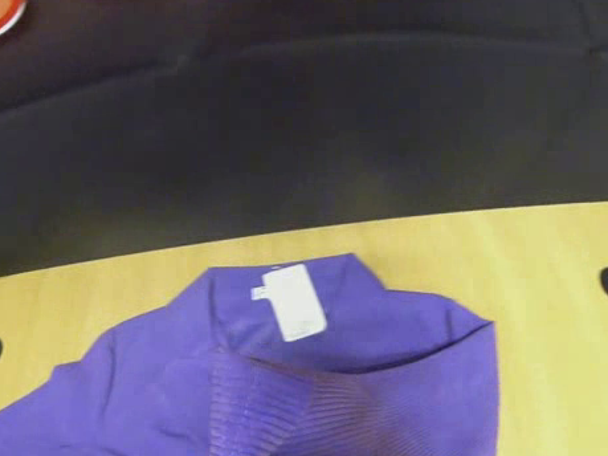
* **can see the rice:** no
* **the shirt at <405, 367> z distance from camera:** 37.8 cm
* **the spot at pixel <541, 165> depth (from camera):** 43.2 cm
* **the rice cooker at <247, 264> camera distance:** can't see any rice cooker
